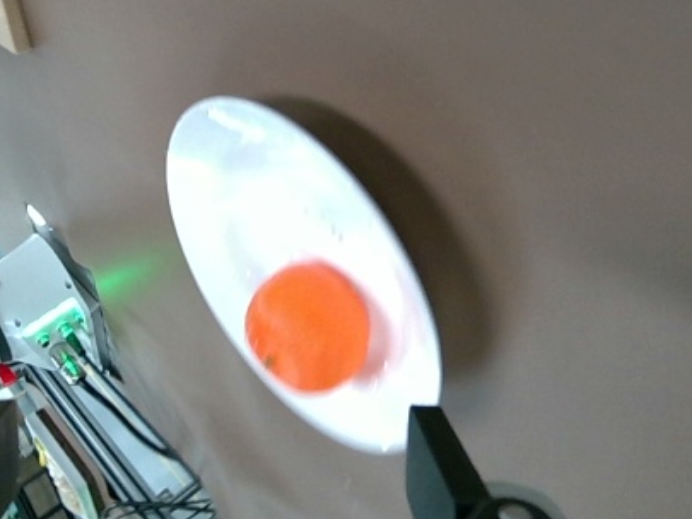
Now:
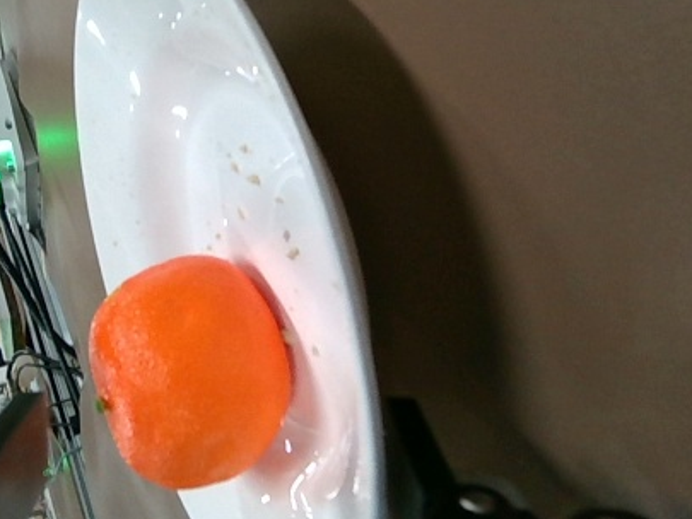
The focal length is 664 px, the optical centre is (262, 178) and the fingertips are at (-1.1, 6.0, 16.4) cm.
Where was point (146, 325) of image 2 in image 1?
[281, 305]
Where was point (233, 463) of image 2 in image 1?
[348, 368]
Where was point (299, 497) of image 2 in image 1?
[385, 369]
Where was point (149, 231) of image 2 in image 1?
[246, 276]
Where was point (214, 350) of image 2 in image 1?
[320, 304]
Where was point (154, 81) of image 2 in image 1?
[226, 182]
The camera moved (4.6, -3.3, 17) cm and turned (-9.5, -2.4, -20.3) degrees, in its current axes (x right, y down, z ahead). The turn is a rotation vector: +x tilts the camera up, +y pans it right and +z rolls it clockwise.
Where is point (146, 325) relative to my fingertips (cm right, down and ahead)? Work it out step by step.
Match in image 1: (281, 305)
Lens distortion: small
With the camera's turn undone = (281, 305) rotated by (9.5, 2.4, 20.3) degrees = (282, 199)
Shift in x = 282 − 146 = 136 px
Pixels from centre = 282 − 262 = 20 px
Depth = (focal length × move right − pixels from centre × move ahead) ÷ shift = (664 × 4.6 − 20 × 17) ÷ 136 = (3054.4 − 340) ÷ 136 = 2714.4 ÷ 136 = 20.0 cm
Right of the camera = (x − centre x) × depth ÷ focal length = (146 − 262) × 20.0 ÷ 664 = -3.5 cm
Down from the camera = (y − centre y) × depth ÷ focal length = (325 − 178) × 20.0 ÷ 664 = 4.4 cm
From the fingertips = (right, down, depth) − fingertips = (-3.5, 4.4, 20.0) − (-1.1, 6.0, 16.4) = (-2.4, -1.6, 3.6) cm
Between the fingers? no
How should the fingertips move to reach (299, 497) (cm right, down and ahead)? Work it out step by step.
Match in image 1: (385, 369)
Lens distortion: small
With the camera's turn undone = (385, 369) rotated by (9.5, 2.4, 20.3) degrees = (355, 291)
Shift in y = 291 − 497 = -206 px
Pixels from centre = 291 − 178 = 113 px
Depth = (focal length × move down − pixels from centre × move ahead) ÷ shift = (664 × (-3.3) − 113 × 17) ÷ (-206) = (-2191.2 − 1921) ÷ (-206) = -4112.2 ÷ (-206) = 20.0 cm
Right of the camera = (x − centre x) × depth ÷ focal length = (299 − 262) × 20.0 ÷ 664 = 1.1 cm
Down from the camera = (y − centre y) × depth ÷ focal length = (497 − 178) × 20.0 ÷ 664 = 9.6 cm
From the fingertips = (right, down, depth) − fingertips = (1.1, 9.6, 20.0) − (-1.1, 6.0, 16.4) = (2.2, 3.6, 3.6) cm
Between the fingers? no
